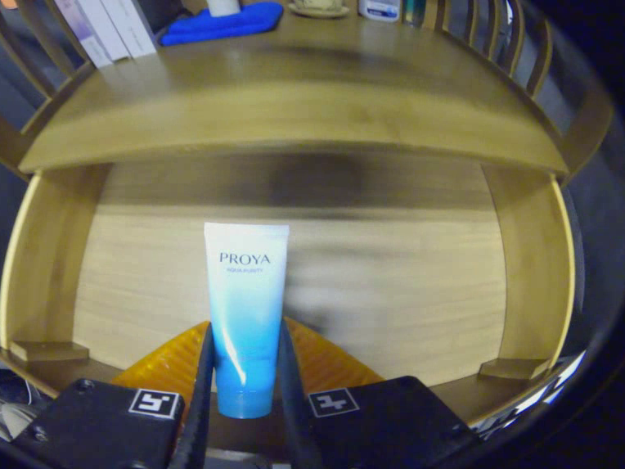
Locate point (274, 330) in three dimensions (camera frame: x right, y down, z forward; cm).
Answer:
(-1.6, 5.4, 12.1)

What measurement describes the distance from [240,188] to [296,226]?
76 millimetres

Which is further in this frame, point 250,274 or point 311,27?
point 311,27

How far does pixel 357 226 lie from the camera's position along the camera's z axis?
0.843ft

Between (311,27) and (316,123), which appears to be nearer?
(316,123)

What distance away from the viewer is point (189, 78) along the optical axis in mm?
165

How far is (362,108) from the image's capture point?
0.508ft

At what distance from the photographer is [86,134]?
13.8 cm

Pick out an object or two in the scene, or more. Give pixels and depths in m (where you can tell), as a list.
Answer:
- saucer [320, 14]
- open wooden drawer [292, 281]: 0.234 m
- folded blue cloth [222, 24]
- white-to-blue squeeze tube [243, 313]: 0.113 m

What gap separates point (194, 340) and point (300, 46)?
0.29 metres

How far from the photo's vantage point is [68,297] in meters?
0.19

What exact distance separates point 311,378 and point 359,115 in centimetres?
16.4

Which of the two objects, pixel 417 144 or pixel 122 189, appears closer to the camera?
pixel 417 144

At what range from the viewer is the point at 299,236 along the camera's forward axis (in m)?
0.25

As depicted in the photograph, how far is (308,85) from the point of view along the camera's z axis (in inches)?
6.40

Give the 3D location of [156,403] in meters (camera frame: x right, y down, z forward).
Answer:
(-0.040, 0.059, 0.051)

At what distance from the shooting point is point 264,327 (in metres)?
0.12

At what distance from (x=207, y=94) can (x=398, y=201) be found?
217 mm
